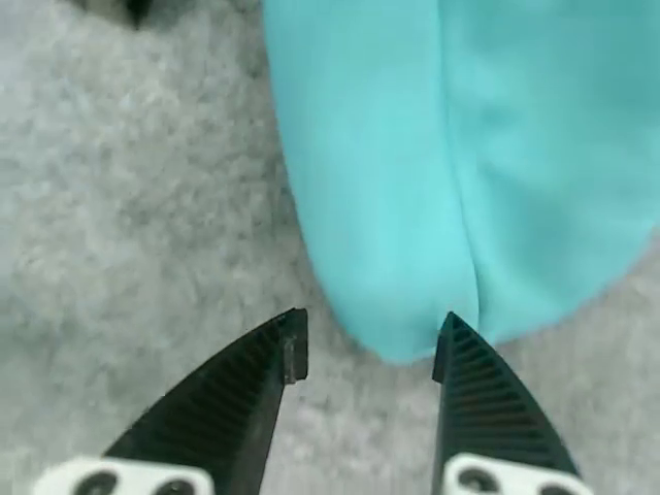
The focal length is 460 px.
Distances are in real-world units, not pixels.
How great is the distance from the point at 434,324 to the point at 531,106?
64 mm

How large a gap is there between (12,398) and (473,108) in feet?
0.589

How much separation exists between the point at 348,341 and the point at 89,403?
9.5 centimetres

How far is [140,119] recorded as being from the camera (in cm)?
12.7

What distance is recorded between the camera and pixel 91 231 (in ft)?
0.458

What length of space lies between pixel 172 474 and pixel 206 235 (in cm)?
8.0

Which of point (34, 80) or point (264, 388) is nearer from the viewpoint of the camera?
point (264, 388)

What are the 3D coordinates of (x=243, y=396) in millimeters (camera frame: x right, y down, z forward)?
(-20, 31, 97)

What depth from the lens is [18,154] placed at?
0.427 ft

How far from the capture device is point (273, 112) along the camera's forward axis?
12.6 centimetres

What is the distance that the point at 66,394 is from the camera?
0.535 ft

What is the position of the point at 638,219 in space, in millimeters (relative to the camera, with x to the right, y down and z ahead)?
(80, -8, 126)

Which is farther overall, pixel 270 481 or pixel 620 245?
pixel 270 481

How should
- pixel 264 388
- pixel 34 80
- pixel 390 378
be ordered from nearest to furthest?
pixel 264 388 → pixel 34 80 → pixel 390 378

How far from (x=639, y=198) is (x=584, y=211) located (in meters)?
0.014

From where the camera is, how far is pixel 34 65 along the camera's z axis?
12.1 cm

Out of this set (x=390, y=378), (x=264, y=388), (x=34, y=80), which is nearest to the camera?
(x=264, y=388)

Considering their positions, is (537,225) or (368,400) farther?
(368,400)

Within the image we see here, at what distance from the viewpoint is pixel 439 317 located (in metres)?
0.135

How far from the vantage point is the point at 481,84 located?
0.381ft

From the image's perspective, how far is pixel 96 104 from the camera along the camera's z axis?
12.5cm

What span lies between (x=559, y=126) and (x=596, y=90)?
0.012 metres

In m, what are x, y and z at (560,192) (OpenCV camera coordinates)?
(0.059, -0.015, 0.125)
